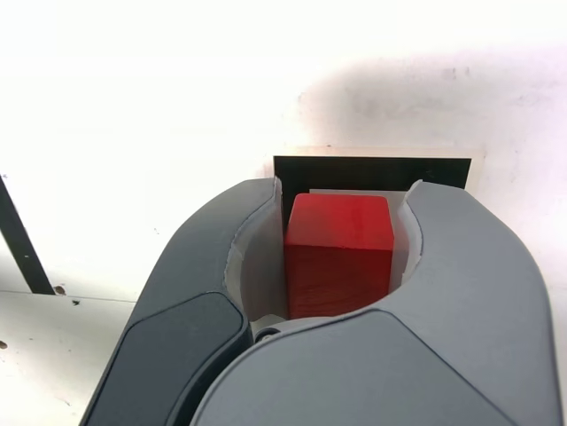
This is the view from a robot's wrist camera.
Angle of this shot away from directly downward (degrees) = 29
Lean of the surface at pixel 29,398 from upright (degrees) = 90
